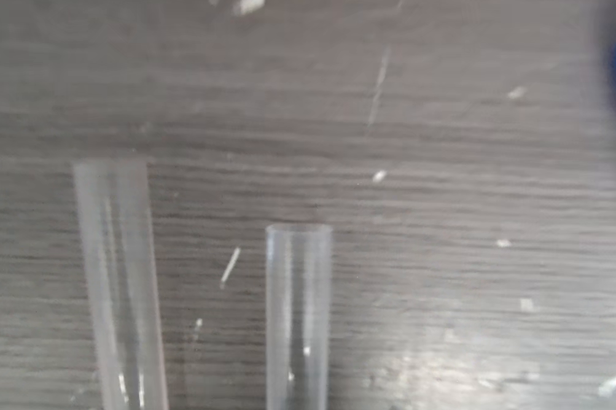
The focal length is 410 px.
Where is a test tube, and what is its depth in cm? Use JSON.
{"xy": [110, 183], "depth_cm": 9.9}
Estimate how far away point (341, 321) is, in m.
0.107
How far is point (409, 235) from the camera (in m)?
0.104
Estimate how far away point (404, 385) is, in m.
0.112
